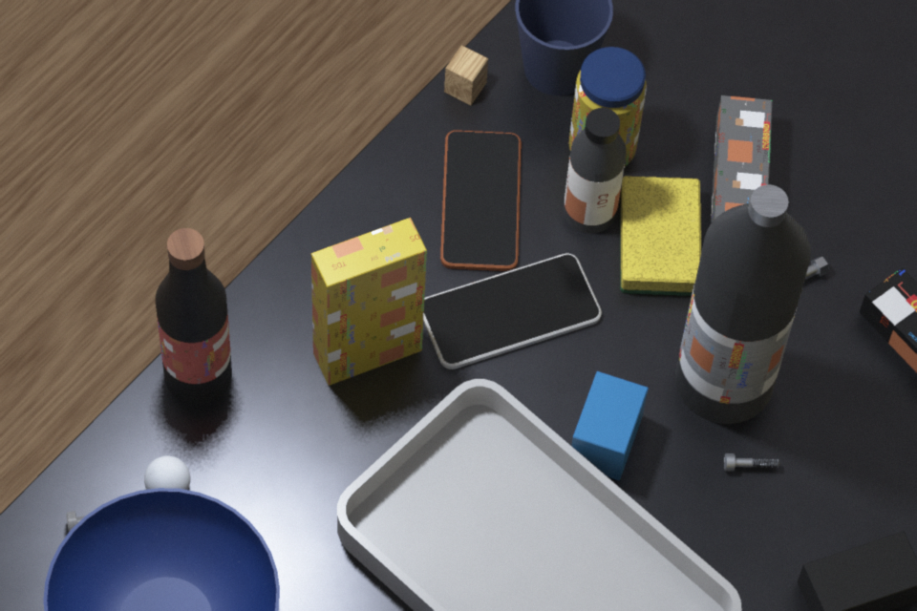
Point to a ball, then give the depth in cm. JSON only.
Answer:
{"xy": [167, 474], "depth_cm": 246.0}

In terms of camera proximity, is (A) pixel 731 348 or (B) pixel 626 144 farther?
(B) pixel 626 144

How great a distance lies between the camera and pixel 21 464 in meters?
3.392

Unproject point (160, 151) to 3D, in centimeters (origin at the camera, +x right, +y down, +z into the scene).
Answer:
(-37.1, -19.3, 360.4)

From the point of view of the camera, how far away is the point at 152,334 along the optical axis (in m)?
3.480

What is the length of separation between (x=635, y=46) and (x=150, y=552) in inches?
26.98

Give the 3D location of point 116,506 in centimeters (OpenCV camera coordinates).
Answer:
(-28.8, 16.9, 242.9)

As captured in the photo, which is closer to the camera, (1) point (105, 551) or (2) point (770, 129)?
(1) point (105, 551)

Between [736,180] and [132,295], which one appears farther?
[132,295]

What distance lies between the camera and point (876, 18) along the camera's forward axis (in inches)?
108.61

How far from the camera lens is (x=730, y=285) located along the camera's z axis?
7.686 feet

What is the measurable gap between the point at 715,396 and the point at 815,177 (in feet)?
0.919

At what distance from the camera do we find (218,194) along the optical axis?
357.7cm

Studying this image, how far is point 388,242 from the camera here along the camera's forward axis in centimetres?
241.3

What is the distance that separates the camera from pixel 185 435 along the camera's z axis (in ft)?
8.273

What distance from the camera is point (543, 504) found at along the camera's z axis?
8.197ft

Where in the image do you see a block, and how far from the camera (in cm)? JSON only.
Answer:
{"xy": [466, 74], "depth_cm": 266.0}

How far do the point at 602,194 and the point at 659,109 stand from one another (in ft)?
0.539

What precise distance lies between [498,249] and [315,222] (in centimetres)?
16.9
